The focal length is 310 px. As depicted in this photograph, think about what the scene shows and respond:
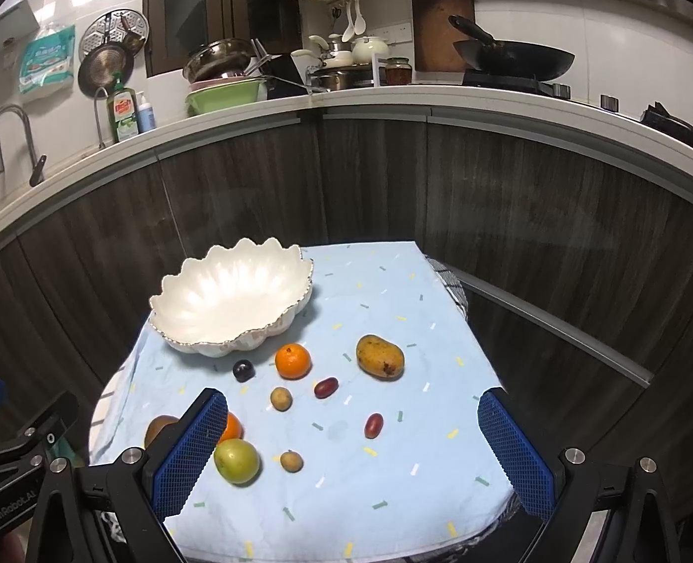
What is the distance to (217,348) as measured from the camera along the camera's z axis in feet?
1.20

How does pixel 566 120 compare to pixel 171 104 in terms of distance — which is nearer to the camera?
pixel 566 120

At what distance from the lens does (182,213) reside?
2.159ft

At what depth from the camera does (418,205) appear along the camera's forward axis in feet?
2.13

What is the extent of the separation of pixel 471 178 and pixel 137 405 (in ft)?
2.20

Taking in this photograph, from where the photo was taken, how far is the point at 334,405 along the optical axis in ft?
1.12

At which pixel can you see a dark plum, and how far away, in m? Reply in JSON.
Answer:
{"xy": [243, 370], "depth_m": 0.378}

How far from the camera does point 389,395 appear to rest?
0.35 meters

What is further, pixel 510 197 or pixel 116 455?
pixel 510 197

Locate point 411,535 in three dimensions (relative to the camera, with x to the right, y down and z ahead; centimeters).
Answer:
(5.8, 22.7, 20.1)

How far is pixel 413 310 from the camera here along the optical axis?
0.47 m

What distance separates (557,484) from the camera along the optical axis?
50 mm

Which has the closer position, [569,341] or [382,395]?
[382,395]

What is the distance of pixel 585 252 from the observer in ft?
1.27

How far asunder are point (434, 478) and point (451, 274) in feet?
1.25

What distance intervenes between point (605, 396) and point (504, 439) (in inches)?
23.80

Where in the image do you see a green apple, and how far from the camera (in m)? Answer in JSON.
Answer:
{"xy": [236, 461], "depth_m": 0.245}

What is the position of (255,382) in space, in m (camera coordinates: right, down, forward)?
(-0.122, 0.133, 0.380)

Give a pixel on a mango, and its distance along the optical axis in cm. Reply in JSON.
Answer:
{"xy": [379, 357], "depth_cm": 35.7}

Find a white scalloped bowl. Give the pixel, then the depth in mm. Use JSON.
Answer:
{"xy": [228, 302], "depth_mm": 529}

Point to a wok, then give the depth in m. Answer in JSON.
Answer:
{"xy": [511, 60], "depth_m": 0.479}

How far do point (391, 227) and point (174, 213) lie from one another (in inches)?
21.00

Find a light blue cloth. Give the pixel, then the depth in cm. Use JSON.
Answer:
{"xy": [397, 495], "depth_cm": 24.0}
